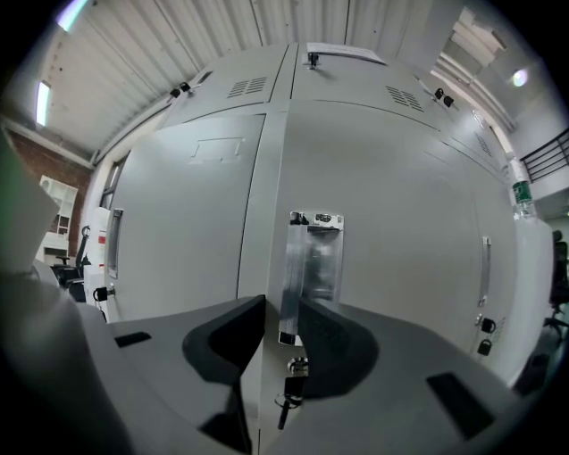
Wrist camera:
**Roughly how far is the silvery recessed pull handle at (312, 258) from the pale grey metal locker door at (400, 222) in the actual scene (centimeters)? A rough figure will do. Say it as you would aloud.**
Nine centimetres

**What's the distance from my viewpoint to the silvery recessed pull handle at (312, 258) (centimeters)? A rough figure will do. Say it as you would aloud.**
Ten centimetres

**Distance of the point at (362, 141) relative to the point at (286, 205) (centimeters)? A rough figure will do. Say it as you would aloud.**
Eleven centimetres

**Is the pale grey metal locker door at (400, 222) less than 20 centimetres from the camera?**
Yes

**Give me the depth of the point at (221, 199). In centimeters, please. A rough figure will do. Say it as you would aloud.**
Thirteen centimetres

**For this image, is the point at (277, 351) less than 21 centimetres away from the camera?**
Yes

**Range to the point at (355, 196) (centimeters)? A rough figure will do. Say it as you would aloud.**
Eleven centimetres

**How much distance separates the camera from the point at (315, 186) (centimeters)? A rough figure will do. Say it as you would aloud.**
Twelve centimetres

